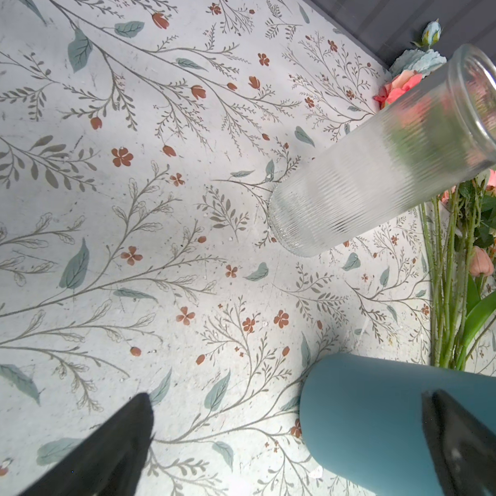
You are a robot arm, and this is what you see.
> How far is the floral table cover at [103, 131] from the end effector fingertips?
24.9 cm
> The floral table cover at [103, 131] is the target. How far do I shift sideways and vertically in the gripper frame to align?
left 15.1 cm, then up 6.5 cm
